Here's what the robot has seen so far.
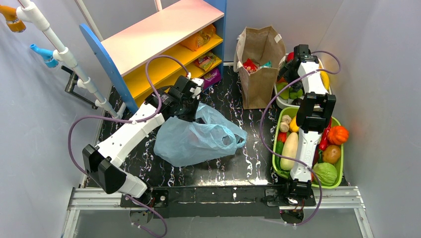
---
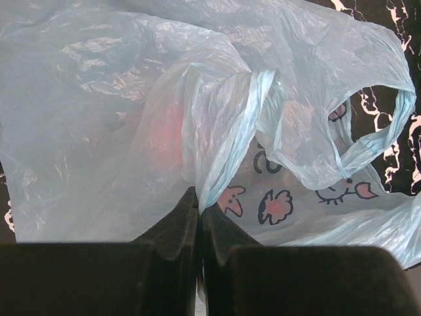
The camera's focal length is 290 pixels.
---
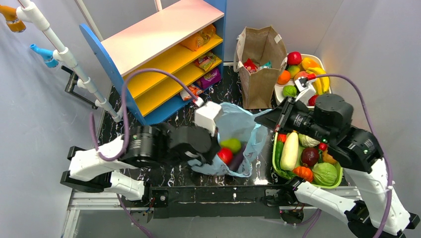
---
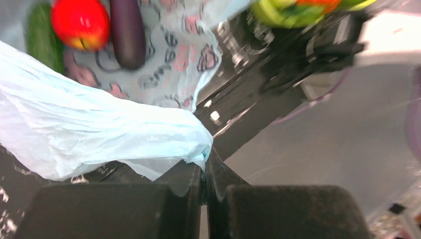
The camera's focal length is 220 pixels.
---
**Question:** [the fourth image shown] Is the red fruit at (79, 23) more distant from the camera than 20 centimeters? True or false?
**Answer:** true

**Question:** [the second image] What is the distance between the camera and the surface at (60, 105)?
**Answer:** about 22.8 centimeters

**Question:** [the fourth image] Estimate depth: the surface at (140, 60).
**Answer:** about 34.6 centimeters

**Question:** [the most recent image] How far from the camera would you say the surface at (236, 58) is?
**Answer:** about 42.3 centimeters

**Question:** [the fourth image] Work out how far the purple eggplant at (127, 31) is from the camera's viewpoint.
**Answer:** about 32.8 centimeters

